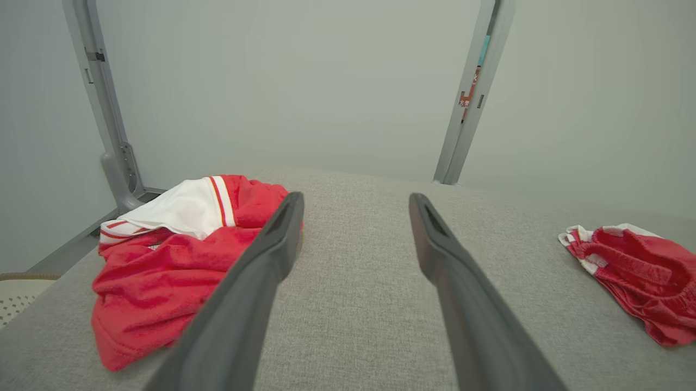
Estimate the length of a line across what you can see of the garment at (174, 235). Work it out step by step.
Actual size ≈ 18.1 cm
Edges: (95, 338), (220, 176)
Size in pixels = √((220 - 95)² + (338 - 176)²) = 205 px
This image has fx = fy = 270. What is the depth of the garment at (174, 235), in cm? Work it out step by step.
Depth = focal length · actual size / size in pixels = 270 · 18.1 / 205 = 23.8 cm
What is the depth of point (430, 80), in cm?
67.2
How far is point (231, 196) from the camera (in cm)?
29.7
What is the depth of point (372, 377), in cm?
18.8
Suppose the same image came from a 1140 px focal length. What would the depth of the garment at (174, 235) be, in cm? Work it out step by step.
Depth = focal length · actual size / size in pixels = 1140 · 18.1 / 205 = 100.7 cm
